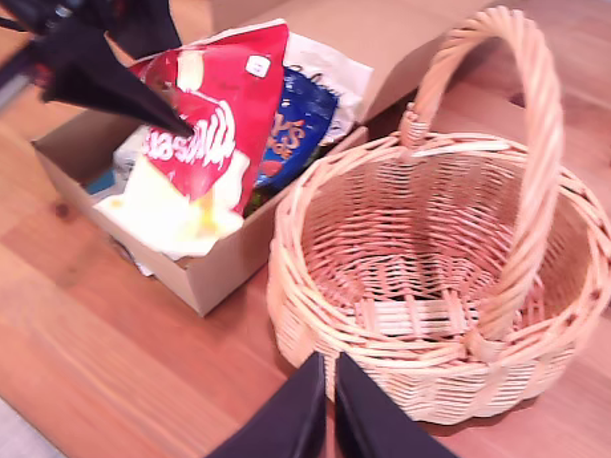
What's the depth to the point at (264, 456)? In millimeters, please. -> Around 86 millimeters.
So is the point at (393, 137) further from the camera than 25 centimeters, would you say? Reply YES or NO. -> YES
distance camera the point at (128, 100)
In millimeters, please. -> 355 millimeters from the camera.
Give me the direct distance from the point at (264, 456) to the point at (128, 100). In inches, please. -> Around 12.0 inches.
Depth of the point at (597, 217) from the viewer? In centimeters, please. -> Looks like 38.5 centimeters.
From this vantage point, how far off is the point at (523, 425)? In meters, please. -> Close to 0.421 meters.
